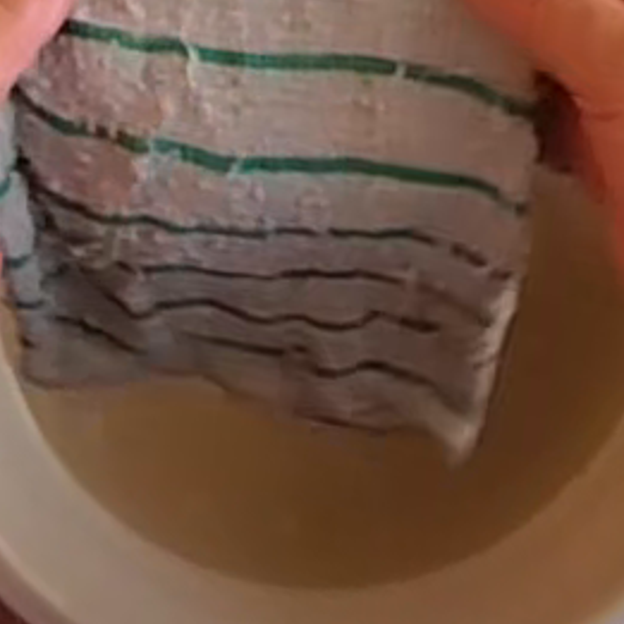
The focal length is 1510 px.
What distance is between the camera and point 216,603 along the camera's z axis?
73.4cm

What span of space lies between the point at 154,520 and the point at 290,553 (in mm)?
69

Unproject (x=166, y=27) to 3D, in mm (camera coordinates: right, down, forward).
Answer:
(-35, -69, 365)

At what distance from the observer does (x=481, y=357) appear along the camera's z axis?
451 mm

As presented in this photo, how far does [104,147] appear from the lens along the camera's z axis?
375 mm

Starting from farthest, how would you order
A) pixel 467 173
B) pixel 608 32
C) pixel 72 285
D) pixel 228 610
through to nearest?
pixel 228 610 > pixel 72 285 > pixel 467 173 > pixel 608 32

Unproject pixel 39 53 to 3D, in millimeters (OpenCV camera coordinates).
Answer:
(-67, -63, 367)

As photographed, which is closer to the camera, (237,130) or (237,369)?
(237,130)

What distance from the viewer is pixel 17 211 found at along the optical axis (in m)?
0.391

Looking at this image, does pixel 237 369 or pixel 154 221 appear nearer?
pixel 154 221

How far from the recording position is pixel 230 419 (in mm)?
742

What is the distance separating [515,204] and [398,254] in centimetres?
3.6

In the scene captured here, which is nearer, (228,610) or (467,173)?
(467,173)

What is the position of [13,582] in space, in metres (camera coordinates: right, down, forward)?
(-0.126, 0.114, 0.634)

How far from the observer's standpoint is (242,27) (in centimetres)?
36.7

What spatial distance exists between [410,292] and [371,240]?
3.3 centimetres

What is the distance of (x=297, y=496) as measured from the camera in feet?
2.429

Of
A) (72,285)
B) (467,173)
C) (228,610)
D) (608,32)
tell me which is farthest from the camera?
(228,610)

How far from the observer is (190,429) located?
74.5 cm

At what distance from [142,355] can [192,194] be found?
0.092 m

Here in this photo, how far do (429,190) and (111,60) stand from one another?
86 mm

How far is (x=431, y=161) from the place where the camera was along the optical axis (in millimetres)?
377

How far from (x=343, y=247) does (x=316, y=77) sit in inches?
2.07
